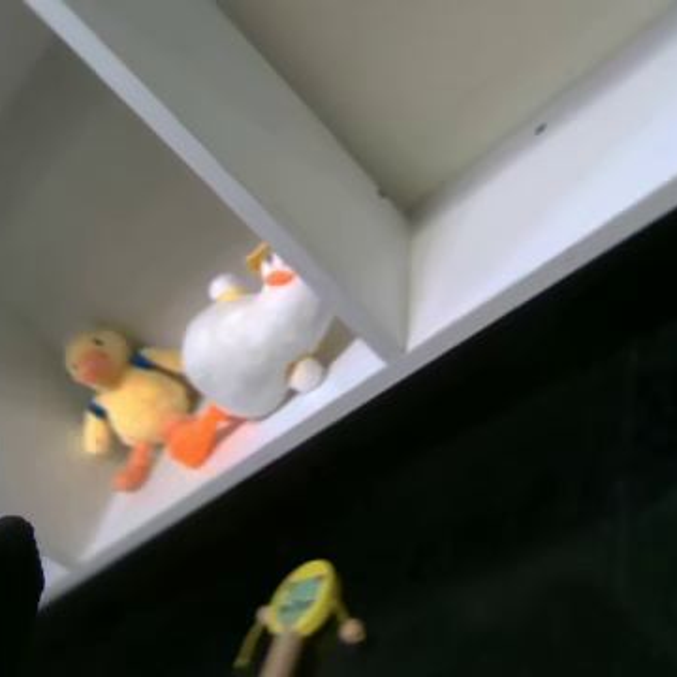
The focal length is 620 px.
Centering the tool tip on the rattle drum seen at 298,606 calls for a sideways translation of 25 mm left.
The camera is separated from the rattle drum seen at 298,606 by 375 mm.
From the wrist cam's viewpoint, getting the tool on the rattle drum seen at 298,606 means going down.
